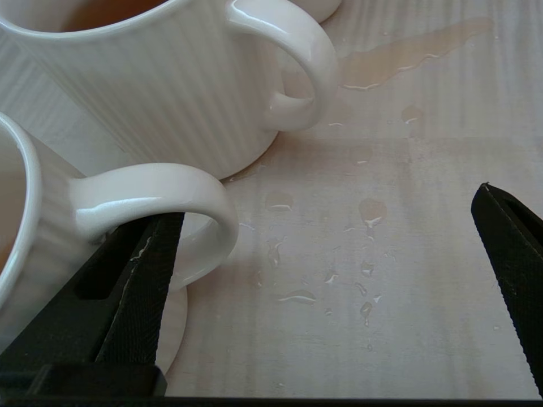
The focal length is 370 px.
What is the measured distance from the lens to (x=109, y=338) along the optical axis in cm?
6.7

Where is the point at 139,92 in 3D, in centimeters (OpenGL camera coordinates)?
(-4.4, 3.7, -12.8)

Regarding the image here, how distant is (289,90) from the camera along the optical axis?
201 millimetres

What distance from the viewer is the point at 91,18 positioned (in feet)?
0.52

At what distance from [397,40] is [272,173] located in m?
0.11

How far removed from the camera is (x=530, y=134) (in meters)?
0.16

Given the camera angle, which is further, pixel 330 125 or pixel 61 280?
pixel 330 125

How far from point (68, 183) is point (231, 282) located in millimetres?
86

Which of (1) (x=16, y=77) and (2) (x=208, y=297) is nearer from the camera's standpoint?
(2) (x=208, y=297)

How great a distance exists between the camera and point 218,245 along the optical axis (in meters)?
0.13

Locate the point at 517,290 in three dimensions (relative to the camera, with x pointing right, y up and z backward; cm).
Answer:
(6.2, -2.2, -8.6)

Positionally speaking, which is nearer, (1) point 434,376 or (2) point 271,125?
(1) point 434,376

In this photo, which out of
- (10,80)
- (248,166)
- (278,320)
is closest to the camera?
(278,320)

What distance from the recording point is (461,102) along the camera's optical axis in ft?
0.59

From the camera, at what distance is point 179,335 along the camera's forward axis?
151 mm

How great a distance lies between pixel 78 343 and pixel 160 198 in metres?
0.04

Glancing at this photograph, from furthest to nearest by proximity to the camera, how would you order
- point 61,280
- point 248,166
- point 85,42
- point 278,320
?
point 248,166 > point 278,320 > point 85,42 > point 61,280

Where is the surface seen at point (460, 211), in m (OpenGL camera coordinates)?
(0.084, -0.004, -0.155)

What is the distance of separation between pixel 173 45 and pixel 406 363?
137 millimetres

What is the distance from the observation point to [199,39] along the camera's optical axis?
0.12 meters

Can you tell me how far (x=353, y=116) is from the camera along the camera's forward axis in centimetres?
18.9

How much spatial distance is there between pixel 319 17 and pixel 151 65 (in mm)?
139

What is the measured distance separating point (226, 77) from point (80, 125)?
0.13m
